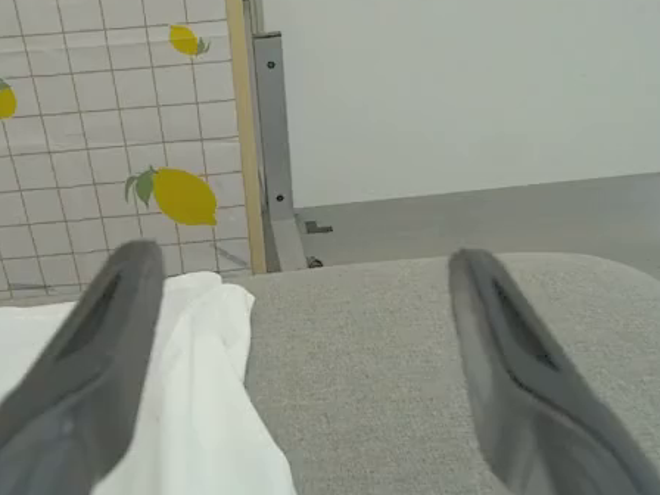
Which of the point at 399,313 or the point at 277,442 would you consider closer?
the point at 277,442

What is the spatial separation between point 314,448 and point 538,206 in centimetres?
108.9

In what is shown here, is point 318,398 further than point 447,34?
No

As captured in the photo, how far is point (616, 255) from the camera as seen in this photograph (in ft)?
3.945

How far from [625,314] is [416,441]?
181 mm

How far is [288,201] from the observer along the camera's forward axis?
1.172 m

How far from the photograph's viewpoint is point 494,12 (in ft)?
3.561

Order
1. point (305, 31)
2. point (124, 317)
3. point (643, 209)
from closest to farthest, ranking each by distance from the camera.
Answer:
1. point (124, 317)
2. point (305, 31)
3. point (643, 209)

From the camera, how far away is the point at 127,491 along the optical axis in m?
0.325

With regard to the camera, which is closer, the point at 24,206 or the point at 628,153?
the point at 24,206

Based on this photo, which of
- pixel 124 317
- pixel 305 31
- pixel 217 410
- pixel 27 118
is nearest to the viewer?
pixel 124 317

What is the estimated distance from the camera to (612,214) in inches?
52.04

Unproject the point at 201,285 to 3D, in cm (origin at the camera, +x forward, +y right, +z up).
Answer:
(47.5, -8.3, -2.5)

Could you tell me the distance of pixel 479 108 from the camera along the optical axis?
1.159 m

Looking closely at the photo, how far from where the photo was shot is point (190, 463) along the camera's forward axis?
1.118 ft

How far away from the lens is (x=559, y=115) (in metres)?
1.182

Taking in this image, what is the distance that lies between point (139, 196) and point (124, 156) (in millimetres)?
60

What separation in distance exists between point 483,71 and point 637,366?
0.790 meters

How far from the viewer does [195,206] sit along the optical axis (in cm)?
98.6

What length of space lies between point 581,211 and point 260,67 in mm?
647

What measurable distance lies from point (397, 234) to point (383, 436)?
931 mm

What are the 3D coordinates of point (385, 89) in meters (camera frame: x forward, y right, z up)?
(1.120, 0.086, 0.243)

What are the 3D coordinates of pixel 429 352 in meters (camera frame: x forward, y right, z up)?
(0.418, 0.056, -0.059)
